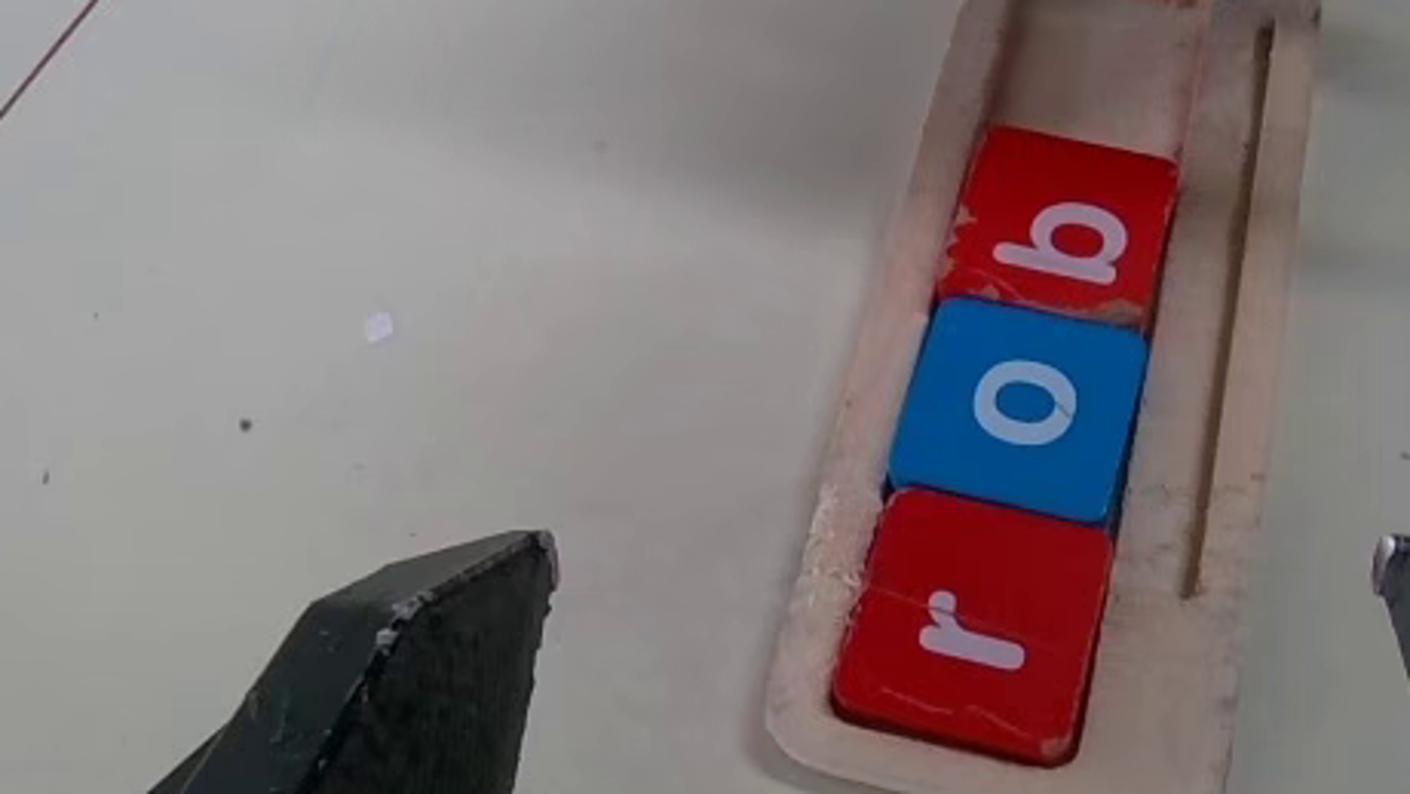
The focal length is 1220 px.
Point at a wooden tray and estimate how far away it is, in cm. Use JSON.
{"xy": [1249, 363], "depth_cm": 17.2}
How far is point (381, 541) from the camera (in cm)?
17.4
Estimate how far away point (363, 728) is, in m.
0.068
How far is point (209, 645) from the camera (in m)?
0.169
